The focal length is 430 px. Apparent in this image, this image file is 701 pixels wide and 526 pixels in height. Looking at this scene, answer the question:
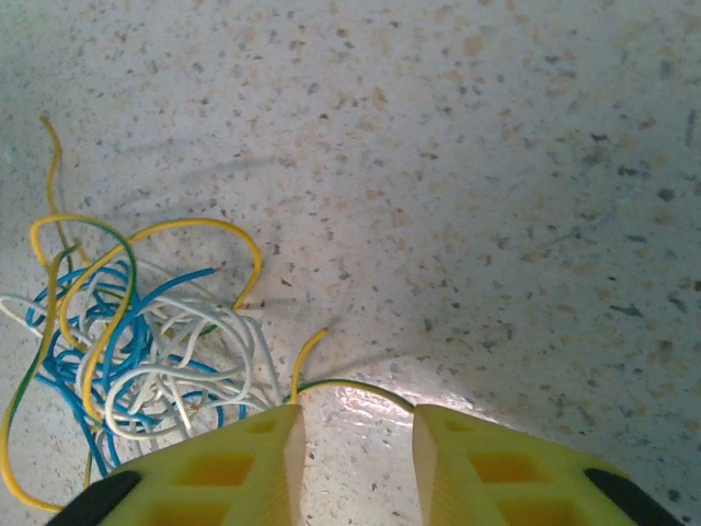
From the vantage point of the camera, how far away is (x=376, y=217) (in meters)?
0.11

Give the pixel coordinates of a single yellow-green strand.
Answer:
(356, 386)

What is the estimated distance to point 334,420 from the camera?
0.12 m

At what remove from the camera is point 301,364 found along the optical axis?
0.13 m

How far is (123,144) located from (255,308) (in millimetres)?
85

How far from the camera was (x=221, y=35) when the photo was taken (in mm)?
127

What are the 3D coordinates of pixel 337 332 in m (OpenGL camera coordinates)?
(-0.004, -0.018, -0.120)

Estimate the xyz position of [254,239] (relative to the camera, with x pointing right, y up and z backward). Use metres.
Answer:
(-0.030, 0.009, -0.131)

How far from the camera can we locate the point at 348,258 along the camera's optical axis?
0.375 ft

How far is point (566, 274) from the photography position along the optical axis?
8.7 centimetres

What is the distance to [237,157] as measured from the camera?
130 millimetres

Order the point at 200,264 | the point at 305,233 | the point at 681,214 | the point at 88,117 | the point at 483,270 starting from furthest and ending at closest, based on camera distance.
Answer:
the point at 88,117, the point at 200,264, the point at 305,233, the point at 483,270, the point at 681,214

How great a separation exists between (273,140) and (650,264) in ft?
0.32

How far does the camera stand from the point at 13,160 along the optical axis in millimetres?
208

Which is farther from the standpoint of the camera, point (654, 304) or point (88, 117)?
point (88, 117)

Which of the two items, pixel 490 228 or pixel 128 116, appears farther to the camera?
pixel 128 116

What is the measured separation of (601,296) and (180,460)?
0.08m

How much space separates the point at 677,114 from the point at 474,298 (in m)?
0.05
